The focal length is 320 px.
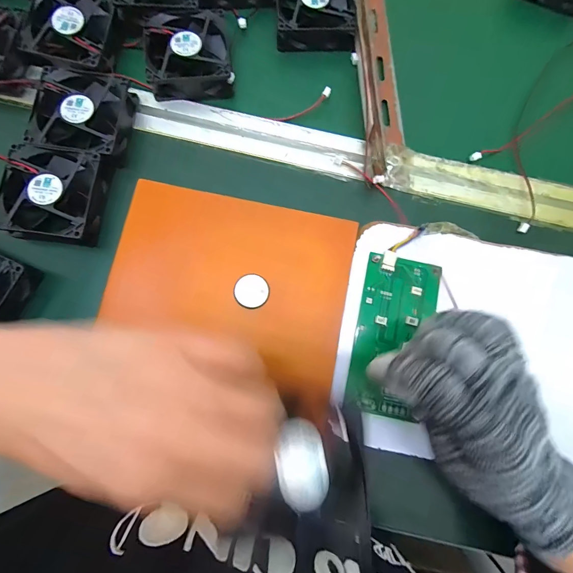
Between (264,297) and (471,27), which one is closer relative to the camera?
(264,297)

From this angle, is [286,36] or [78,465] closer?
[78,465]

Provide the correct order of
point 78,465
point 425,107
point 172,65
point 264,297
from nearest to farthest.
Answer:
point 78,465, point 264,297, point 172,65, point 425,107

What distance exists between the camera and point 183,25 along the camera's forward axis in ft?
1.063

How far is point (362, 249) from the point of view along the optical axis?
289 mm

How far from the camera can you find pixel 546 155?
0.427 m

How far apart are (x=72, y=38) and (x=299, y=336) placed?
1.154 ft

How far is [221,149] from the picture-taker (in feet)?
1.048

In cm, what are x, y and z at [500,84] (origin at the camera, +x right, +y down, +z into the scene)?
(30.1, -28.3, 45.1)

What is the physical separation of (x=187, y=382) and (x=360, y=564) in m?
0.166

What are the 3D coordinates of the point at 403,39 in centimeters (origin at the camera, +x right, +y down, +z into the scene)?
(17.9, -37.7, 49.1)

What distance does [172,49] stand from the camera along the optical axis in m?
0.307

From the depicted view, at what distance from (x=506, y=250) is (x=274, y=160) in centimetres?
23.3

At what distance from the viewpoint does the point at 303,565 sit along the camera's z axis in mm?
187

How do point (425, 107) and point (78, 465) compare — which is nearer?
point (78, 465)

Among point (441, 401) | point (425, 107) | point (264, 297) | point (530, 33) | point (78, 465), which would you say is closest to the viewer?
point (78, 465)

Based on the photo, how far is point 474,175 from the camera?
12.70 inches

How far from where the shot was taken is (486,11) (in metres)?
0.437

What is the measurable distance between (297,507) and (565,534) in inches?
6.03

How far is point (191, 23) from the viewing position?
32.5 centimetres

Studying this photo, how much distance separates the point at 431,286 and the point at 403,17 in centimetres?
44.9

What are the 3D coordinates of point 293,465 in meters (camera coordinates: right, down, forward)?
(0.004, 0.098, 0.177)

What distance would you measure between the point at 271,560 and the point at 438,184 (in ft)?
1.085
